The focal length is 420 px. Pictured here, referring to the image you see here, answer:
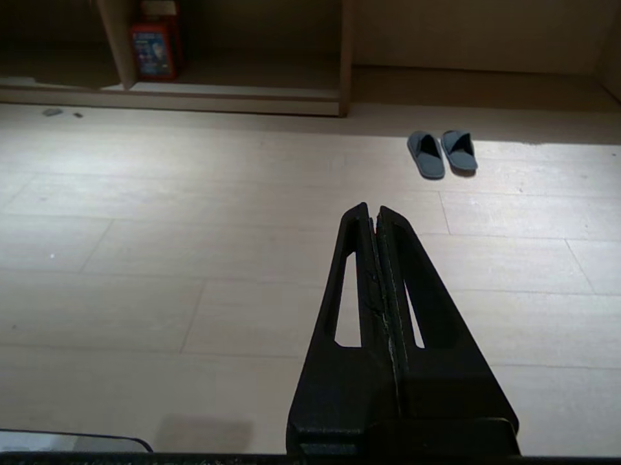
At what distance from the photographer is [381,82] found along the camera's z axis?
1.84 metres

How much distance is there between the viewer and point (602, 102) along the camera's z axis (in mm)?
1680

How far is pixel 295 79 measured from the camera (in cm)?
168.2

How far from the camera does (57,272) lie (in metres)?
1.01

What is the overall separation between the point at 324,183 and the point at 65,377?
2.633ft

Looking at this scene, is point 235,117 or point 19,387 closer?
point 19,387

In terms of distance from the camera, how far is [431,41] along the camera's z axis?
1874 millimetres

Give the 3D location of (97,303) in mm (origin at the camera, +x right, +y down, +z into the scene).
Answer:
(-461, 155, 944)

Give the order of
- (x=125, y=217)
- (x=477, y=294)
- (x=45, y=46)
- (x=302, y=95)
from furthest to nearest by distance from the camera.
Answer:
(x=45, y=46) → (x=302, y=95) → (x=125, y=217) → (x=477, y=294)

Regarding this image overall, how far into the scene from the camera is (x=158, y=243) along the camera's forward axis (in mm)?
1085

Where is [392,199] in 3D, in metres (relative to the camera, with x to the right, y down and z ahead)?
(0.238, -0.096, 1.185)

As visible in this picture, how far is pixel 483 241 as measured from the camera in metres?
1.08

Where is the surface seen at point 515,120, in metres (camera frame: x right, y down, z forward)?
(0.805, -0.440, 1.578)

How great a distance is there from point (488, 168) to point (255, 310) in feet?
2.95

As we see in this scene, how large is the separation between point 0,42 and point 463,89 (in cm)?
205.7

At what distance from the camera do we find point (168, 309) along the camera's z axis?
36.54 inches

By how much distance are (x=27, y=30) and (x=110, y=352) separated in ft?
5.99

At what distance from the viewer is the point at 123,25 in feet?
5.04

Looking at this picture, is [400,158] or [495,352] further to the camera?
[400,158]

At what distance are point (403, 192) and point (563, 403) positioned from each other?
694mm

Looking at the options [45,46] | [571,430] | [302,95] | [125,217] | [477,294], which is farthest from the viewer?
[45,46]

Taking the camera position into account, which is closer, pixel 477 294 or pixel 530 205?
pixel 477 294

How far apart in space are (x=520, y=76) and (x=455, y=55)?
321 millimetres
